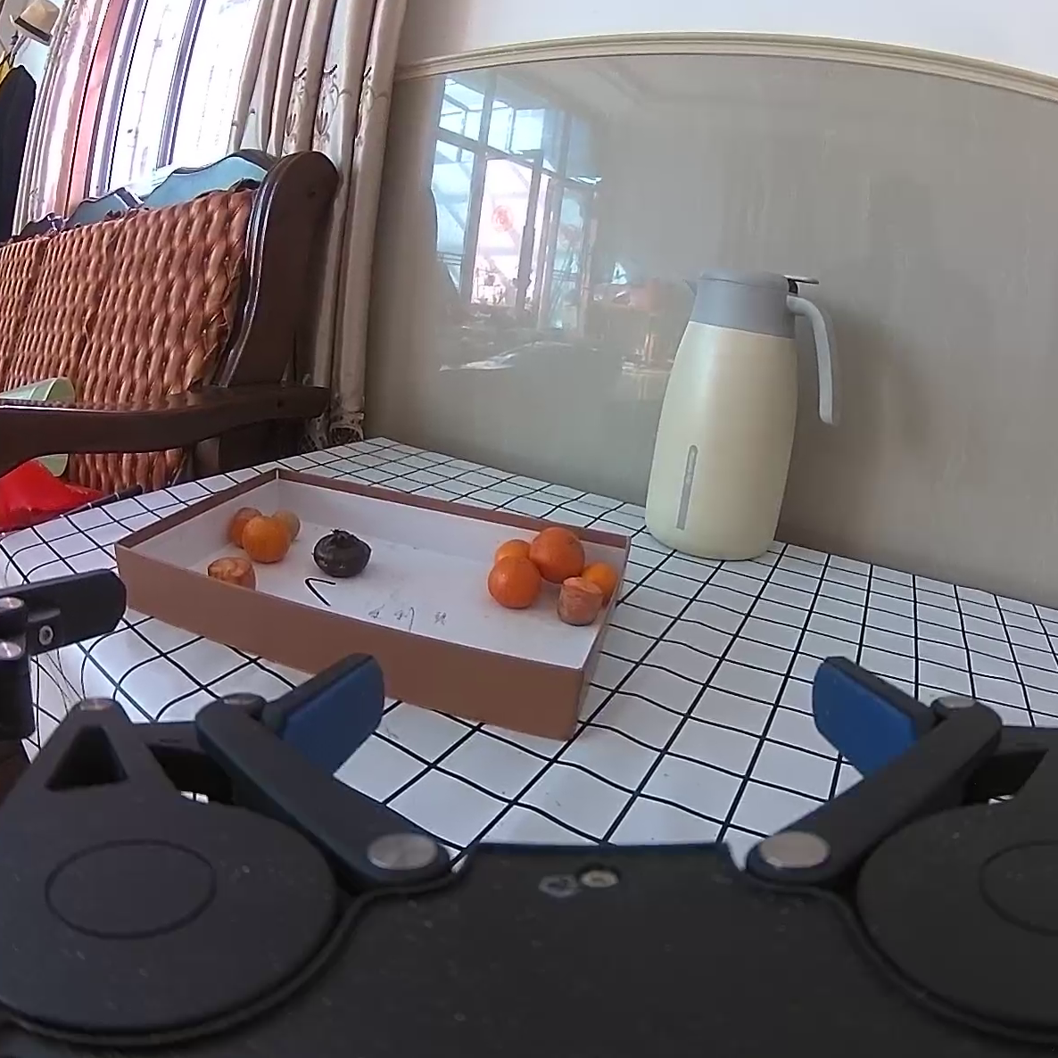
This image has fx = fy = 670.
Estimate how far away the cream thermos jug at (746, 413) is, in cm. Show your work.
Physical span ≈ 27.8 cm
Opposite edges: (709, 559), (783, 274)
Apparent span = √((783 - 709)² + (559 - 274)²) = 294 px
Depth = focal length × physical span / apparent span = 670 × 27.8 / 294 = 63.4 cm
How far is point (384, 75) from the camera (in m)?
0.785
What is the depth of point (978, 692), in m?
0.431
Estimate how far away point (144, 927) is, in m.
0.038
